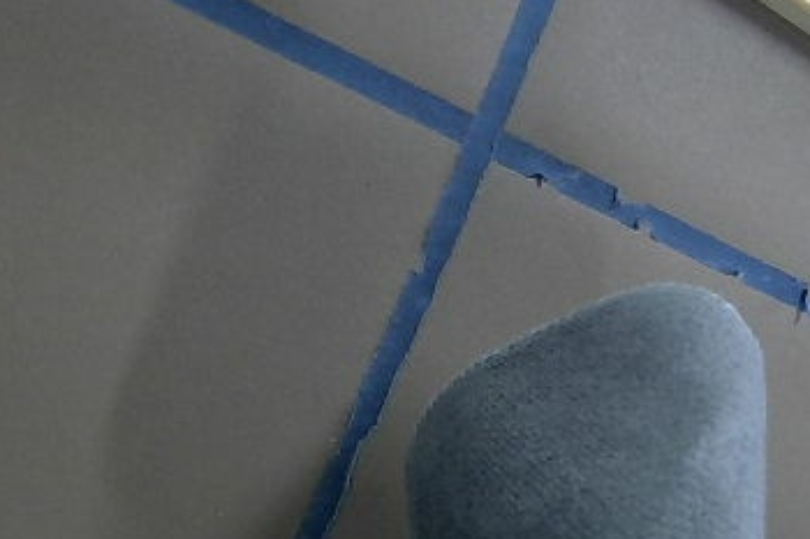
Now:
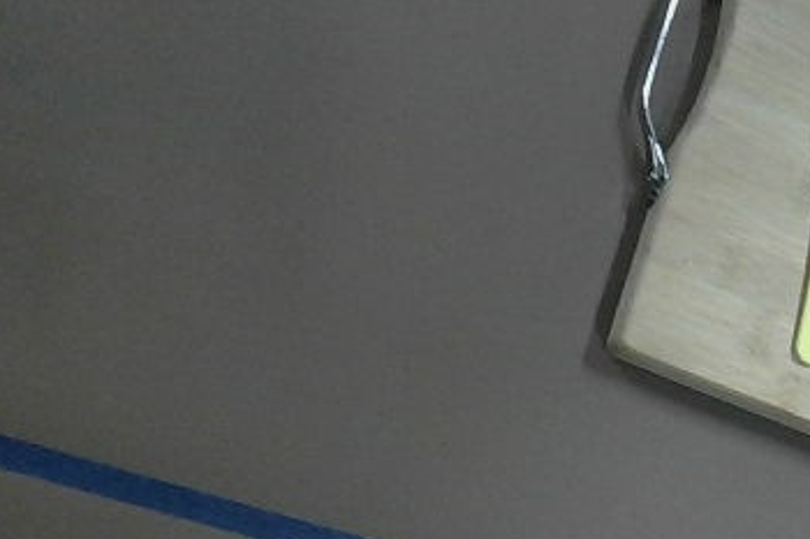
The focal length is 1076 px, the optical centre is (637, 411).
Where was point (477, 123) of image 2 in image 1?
out of view
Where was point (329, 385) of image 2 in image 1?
out of view
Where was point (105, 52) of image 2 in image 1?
out of view
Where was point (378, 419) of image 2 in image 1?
out of view
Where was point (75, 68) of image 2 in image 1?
out of view
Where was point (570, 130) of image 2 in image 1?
out of view
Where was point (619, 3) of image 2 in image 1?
out of view
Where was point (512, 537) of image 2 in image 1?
out of view
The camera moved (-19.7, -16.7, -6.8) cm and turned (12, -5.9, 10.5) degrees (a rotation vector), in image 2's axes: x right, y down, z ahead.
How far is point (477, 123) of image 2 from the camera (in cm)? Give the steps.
In image 1: out of view, so can't triangulate
Depth ≈ 39.6 cm
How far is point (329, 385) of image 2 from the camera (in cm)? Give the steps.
In image 1: out of view, so can't triangulate
Depth ≈ 36.9 cm
